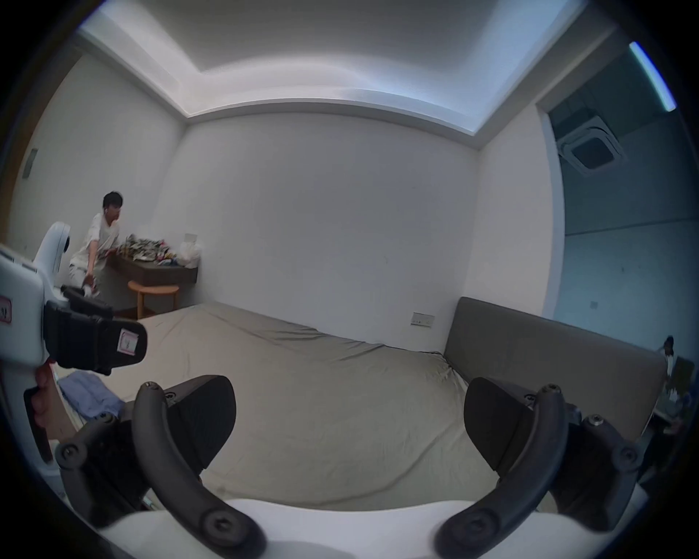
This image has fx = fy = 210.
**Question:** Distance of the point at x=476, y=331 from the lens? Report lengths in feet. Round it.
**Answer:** 4 feet

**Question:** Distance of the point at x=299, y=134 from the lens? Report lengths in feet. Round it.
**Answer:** 5 feet

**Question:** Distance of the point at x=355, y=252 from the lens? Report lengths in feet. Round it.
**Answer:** 5 feet

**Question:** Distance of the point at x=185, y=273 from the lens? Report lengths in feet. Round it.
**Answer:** 5 feet

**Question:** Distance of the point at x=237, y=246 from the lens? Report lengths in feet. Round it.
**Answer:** 5 feet

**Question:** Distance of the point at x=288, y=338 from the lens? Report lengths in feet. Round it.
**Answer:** 4 feet

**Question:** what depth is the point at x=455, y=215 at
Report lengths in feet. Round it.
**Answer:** 5 feet

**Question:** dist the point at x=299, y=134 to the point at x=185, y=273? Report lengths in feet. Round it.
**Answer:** 5 feet

